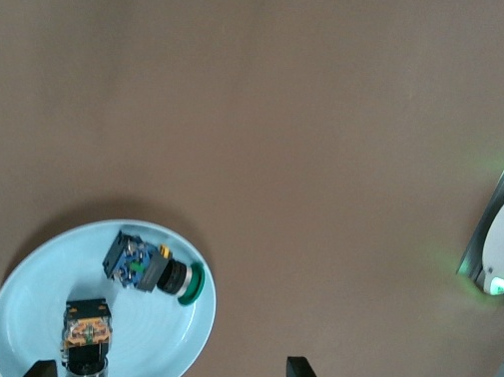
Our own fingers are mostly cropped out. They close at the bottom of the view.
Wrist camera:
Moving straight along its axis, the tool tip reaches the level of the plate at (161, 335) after 19cm.
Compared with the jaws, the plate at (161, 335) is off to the left.
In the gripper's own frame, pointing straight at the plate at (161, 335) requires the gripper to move down.
